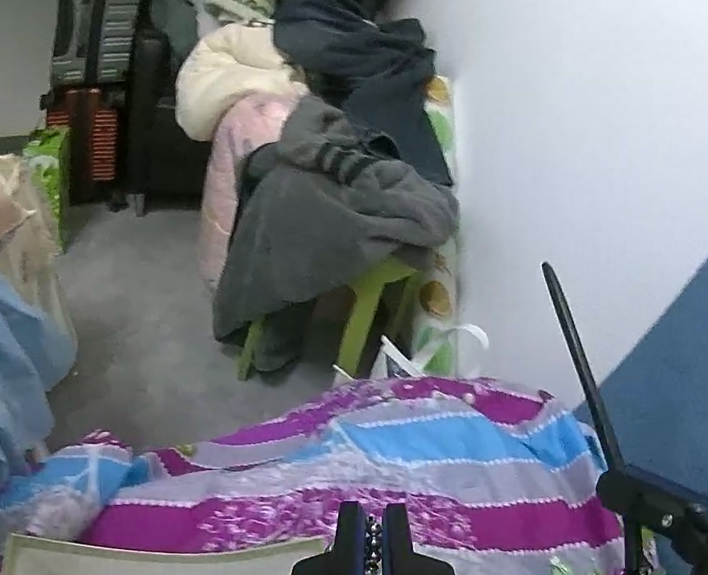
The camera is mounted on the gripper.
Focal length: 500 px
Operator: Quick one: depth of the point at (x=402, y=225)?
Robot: 31.6 inches
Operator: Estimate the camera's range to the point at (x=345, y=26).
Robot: 41.0 inches
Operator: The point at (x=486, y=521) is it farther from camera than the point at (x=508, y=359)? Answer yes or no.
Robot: no
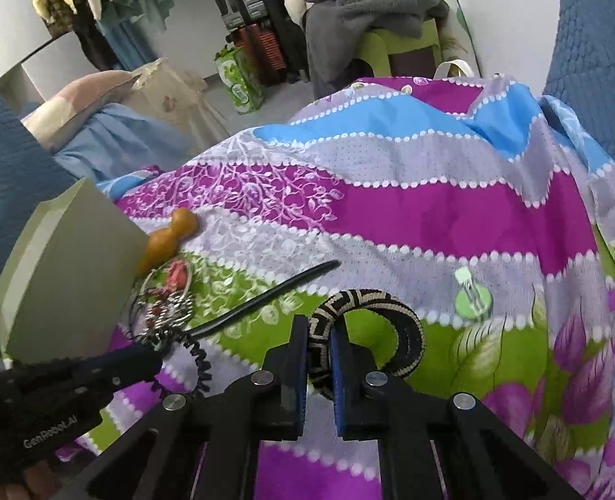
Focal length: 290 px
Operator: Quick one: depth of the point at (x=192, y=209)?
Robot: 10.8 inches
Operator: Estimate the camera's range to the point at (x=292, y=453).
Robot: 5.3 inches
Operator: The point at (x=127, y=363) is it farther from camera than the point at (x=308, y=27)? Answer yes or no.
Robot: no
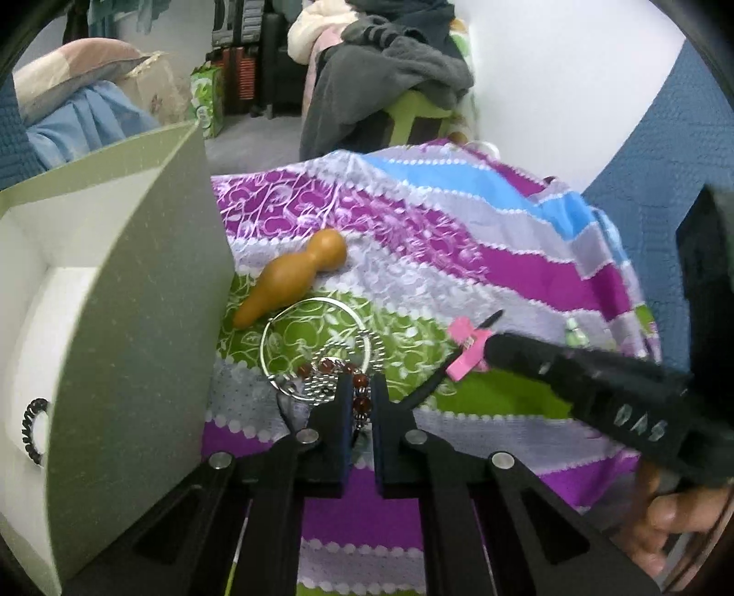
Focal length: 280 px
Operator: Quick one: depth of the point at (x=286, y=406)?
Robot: 5.4 inches
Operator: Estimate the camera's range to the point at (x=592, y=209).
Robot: 10.3 inches
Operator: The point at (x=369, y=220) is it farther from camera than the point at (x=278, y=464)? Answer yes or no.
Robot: yes
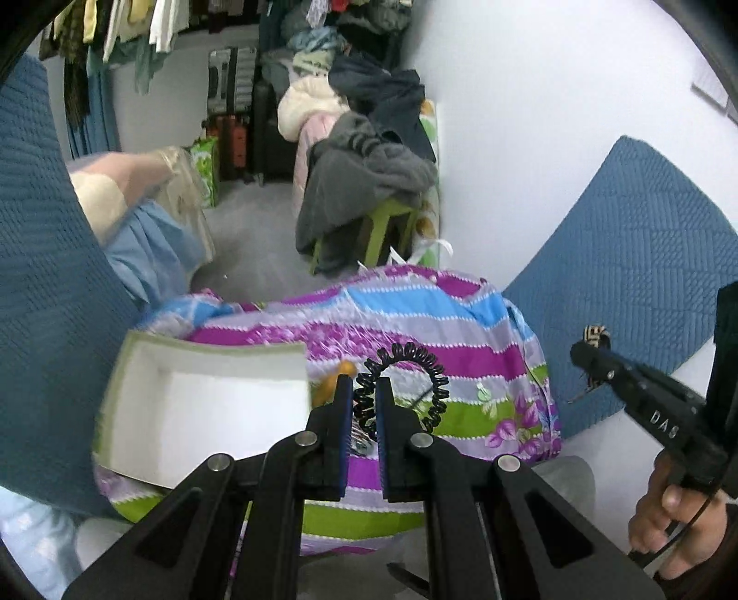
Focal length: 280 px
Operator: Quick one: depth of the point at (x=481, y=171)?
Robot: 27.5 inches
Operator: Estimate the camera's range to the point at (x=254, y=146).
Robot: 51.0 inches
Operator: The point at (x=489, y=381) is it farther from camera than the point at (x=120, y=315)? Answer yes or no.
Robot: yes
